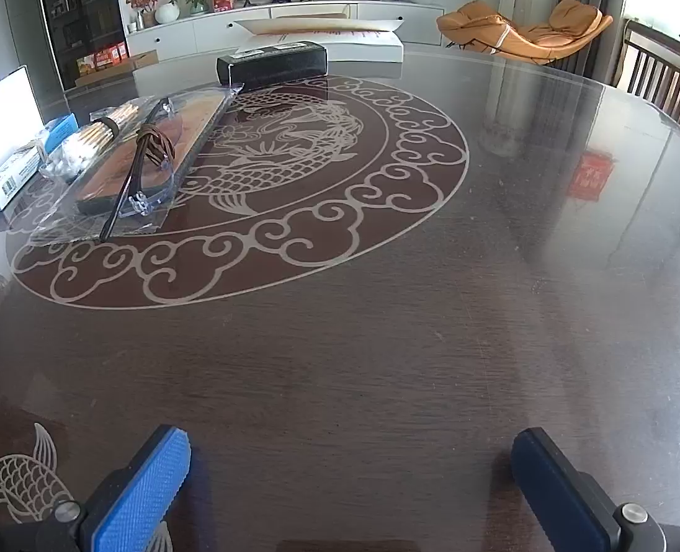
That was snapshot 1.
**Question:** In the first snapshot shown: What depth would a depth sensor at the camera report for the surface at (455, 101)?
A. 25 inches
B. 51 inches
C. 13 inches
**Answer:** C. 13 inches

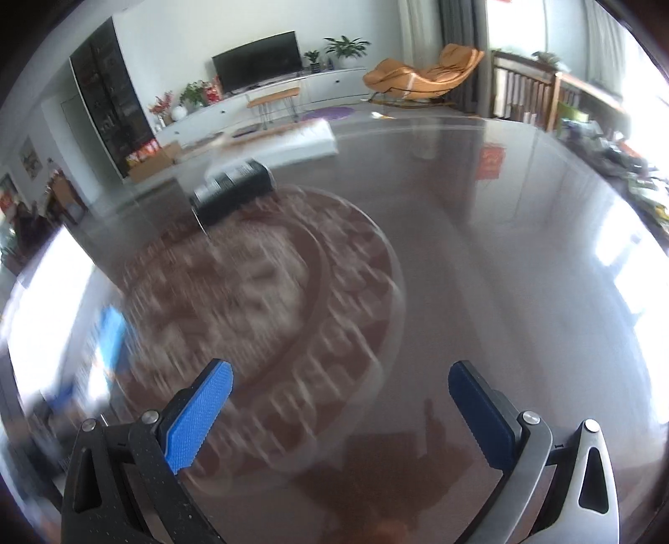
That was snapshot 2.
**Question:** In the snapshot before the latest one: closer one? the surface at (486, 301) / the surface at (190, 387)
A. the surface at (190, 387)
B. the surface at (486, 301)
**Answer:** A. the surface at (190, 387)

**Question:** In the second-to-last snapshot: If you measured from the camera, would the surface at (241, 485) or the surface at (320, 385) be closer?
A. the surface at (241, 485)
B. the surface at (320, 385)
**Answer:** A. the surface at (241, 485)

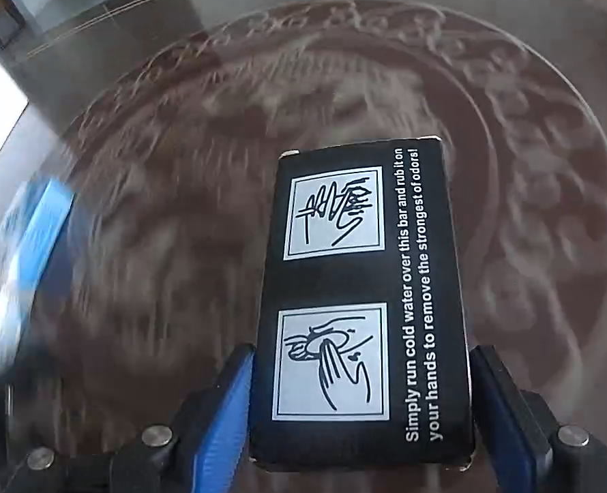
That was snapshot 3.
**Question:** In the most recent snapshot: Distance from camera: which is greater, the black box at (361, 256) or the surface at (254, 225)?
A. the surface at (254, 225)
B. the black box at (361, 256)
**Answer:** A. the surface at (254, 225)

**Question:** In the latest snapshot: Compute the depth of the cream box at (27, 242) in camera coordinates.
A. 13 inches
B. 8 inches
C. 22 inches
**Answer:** B. 8 inches

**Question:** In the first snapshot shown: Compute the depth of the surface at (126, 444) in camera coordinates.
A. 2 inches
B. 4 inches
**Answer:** B. 4 inches

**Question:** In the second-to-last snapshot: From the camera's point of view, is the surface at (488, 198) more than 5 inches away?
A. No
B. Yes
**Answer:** B. Yes

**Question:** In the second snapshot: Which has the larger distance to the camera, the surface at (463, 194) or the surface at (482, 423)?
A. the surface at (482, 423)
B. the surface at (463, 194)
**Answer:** B. the surface at (463, 194)

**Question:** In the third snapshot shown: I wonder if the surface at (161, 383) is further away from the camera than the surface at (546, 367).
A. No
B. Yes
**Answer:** B. Yes

